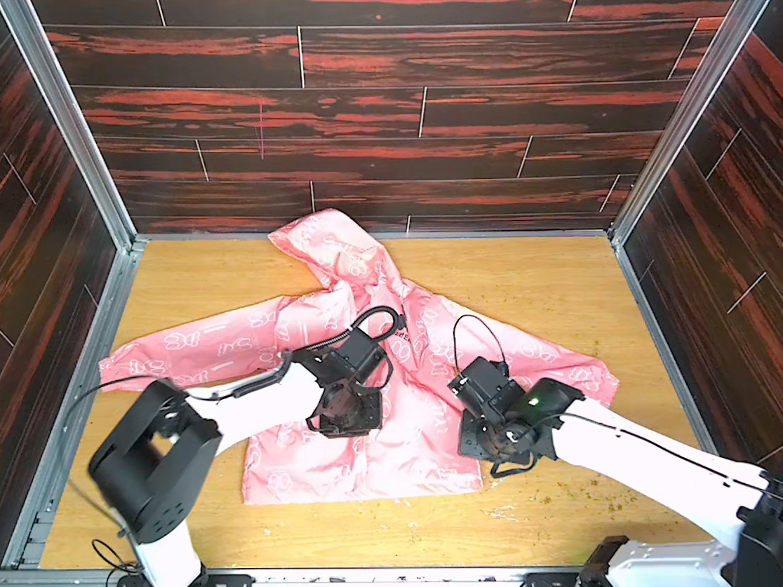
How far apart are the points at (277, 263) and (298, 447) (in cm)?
44.3
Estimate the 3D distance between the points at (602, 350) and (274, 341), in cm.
65.2
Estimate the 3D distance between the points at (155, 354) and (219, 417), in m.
0.57
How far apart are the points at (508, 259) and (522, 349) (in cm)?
26.2
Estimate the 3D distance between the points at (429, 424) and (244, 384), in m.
0.47
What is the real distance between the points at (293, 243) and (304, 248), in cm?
2.7
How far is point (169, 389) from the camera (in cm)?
48.0
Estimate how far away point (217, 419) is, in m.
0.50
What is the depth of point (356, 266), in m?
1.15
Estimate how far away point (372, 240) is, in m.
1.15
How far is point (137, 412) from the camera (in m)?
0.49
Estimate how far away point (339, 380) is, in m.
0.66
